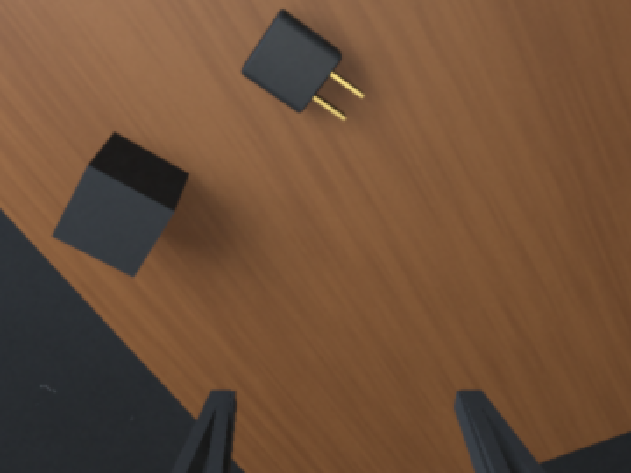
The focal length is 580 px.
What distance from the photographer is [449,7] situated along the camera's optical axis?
25.2 cm

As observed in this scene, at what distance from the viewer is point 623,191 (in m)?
0.299

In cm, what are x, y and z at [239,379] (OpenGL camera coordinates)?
(-4.7, -8.6, -35.4)

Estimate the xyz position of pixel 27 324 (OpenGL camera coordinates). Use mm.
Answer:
(-168, -51, -329)

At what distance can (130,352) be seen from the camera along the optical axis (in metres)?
0.342

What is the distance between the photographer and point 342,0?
24.8cm

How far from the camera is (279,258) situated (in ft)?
1.023

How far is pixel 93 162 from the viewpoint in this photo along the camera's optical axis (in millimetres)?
242

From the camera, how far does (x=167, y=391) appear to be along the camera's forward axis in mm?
358

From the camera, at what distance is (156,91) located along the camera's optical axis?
10.40 inches

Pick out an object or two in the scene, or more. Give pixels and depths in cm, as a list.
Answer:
- plug (295, 63): 24.5 cm
- block (121, 204): 24.7 cm
